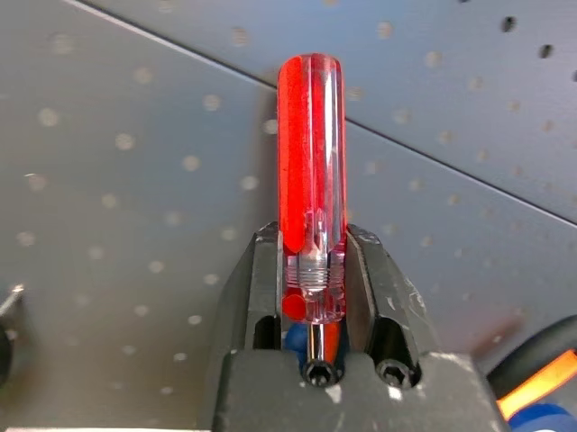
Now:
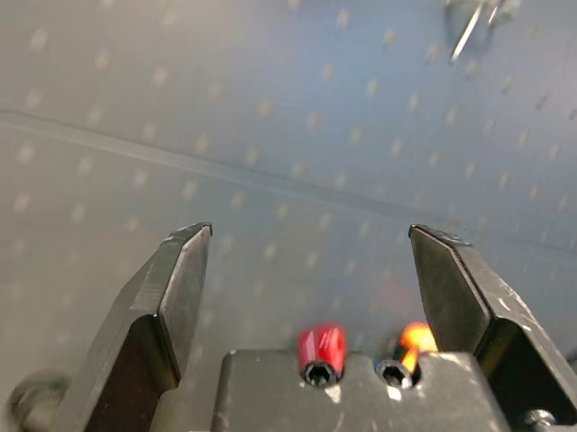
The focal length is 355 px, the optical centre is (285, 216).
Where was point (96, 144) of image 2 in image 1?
out of view
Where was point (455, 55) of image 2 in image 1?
out of view
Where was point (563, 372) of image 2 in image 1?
on the gripper
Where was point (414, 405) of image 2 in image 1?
on the gripper
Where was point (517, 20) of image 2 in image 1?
out of view
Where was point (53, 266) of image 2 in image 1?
out of view
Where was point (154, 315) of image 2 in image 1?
on the gripper
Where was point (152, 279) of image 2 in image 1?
on the gripper
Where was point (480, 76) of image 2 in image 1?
out of view
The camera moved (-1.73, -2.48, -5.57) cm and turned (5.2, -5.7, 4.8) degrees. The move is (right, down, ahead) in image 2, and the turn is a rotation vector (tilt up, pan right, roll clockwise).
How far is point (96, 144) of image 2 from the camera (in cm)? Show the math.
Same point in image 1: out of view, so can't triangulate
Depth ≈ 16.1 cm
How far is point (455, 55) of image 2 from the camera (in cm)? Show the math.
Same point in image 1: out of view, so can't triangulate
Depth ≈ 17.7 cm
